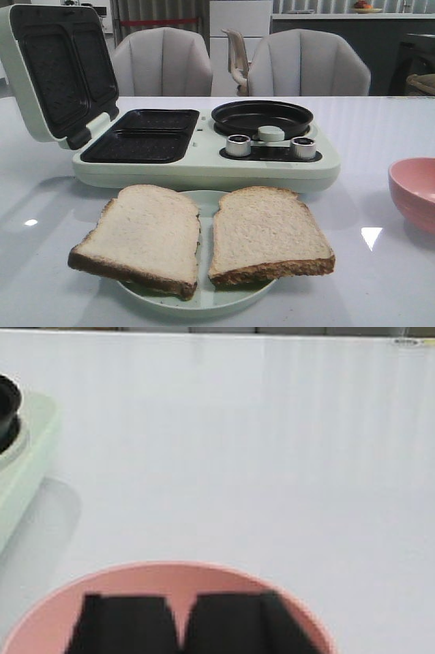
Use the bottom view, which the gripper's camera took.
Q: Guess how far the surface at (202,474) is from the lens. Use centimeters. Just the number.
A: 58.8
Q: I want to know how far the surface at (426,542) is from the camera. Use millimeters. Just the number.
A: 515
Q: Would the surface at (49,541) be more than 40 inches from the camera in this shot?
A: No
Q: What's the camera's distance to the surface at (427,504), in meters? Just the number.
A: 0.560
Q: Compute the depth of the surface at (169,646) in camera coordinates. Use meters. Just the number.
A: 0.102
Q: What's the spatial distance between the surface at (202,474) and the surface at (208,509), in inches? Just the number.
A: 2.0
